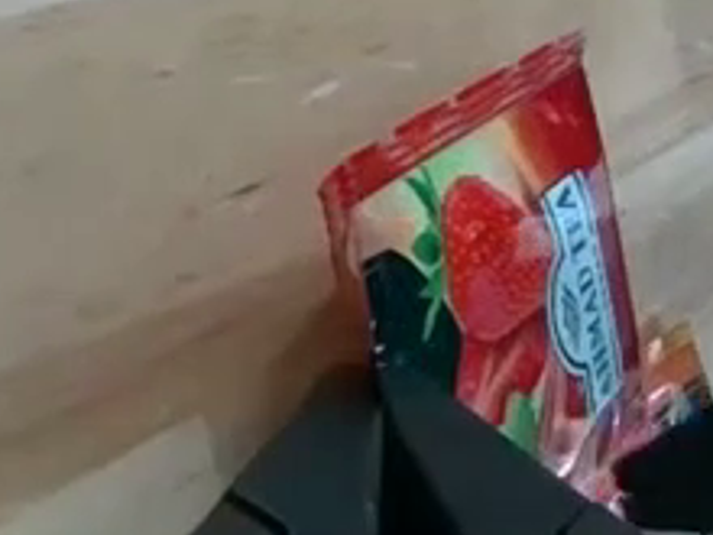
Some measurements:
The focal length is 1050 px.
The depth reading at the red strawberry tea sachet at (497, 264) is 129mm.
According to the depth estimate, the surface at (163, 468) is 107mm from the camera.
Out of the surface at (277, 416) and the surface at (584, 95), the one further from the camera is the surface at (584, 95).
